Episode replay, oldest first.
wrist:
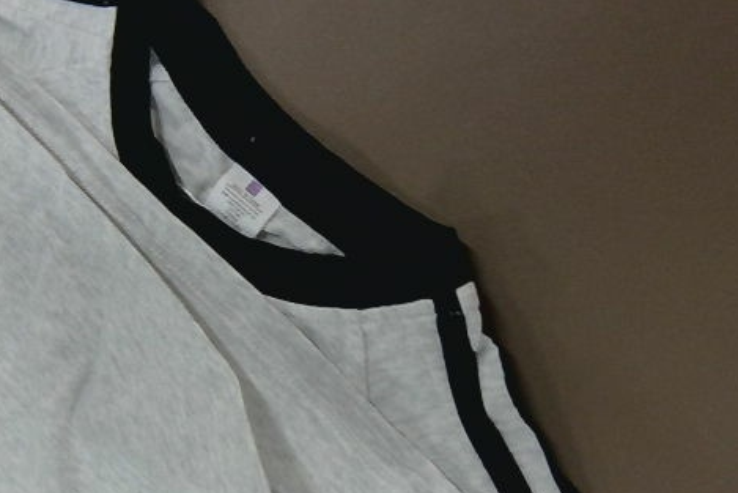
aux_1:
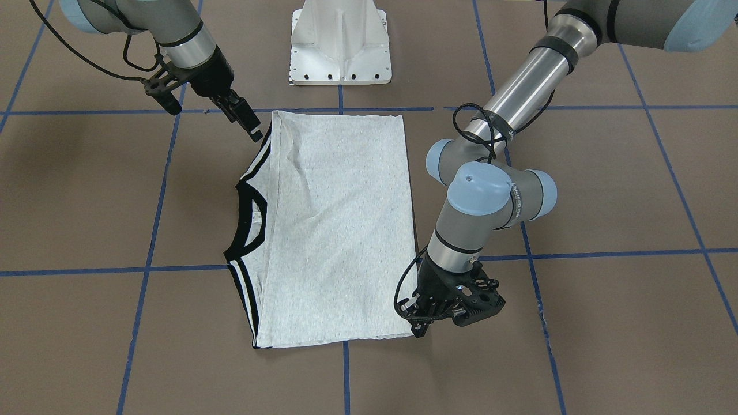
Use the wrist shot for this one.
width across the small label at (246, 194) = 3 cm
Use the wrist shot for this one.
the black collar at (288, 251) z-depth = 29 cm
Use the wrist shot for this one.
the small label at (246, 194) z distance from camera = 29 cm
